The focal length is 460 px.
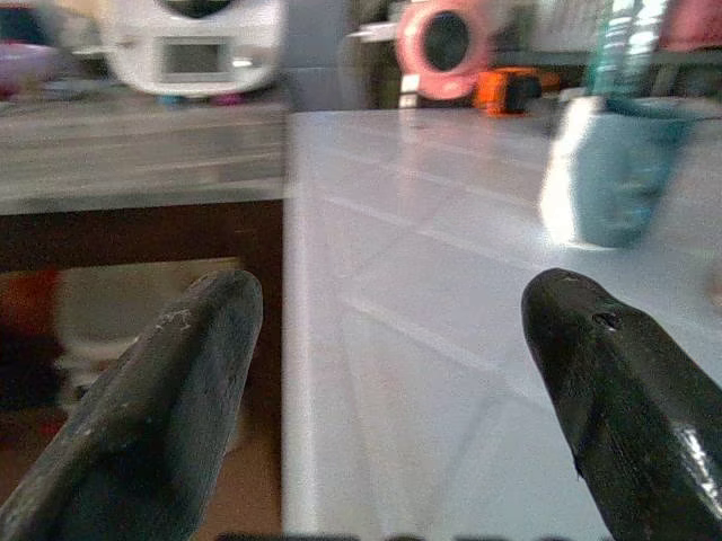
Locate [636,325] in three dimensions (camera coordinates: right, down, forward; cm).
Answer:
(4.3, 0.9, 7.2)

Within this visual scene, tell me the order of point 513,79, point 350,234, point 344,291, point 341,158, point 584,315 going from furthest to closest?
point 513,79, point 341,158, point 350,234, point 344,291, point 584,315

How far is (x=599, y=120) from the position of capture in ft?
0.90

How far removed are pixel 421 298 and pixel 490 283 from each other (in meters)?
0.05

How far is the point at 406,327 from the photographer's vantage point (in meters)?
0.24

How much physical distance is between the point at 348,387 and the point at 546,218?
0.21 meters

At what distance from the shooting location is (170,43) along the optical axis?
2.469 ft

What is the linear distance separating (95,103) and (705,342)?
2.928 feet

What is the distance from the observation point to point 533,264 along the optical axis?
1.001ft

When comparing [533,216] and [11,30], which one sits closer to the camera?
[533,216]

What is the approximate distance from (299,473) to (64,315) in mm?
930

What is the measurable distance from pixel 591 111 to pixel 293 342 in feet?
0.74

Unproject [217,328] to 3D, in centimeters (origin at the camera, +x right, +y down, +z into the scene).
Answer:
(-2.5, 1.0, 7.6)

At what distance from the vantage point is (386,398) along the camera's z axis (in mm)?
202

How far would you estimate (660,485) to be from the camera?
0.193 ft

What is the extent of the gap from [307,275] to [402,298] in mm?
65

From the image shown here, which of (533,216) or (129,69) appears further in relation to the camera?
(129,69)

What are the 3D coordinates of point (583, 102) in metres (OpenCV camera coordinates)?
(0.137, -0.105, 0.287)

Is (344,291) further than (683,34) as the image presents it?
No

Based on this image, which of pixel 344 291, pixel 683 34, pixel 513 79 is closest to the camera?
pixel 344 291

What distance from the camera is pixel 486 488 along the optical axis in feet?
0.54

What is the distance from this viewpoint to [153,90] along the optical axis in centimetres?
74.5

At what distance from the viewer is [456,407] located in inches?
7.74
